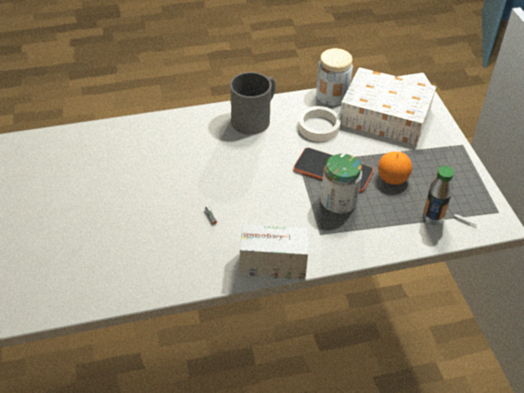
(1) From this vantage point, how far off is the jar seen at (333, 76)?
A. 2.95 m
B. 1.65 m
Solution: B
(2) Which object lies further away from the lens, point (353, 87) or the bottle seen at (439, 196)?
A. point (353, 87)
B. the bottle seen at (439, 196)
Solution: A
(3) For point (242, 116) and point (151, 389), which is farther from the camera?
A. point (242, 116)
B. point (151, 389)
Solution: B
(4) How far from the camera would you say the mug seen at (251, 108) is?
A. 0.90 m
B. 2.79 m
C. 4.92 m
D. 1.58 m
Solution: D
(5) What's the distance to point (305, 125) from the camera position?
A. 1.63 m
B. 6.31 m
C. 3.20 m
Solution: A
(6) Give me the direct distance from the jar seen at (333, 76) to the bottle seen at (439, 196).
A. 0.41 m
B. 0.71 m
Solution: A
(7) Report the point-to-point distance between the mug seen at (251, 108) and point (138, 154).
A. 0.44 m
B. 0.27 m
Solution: B
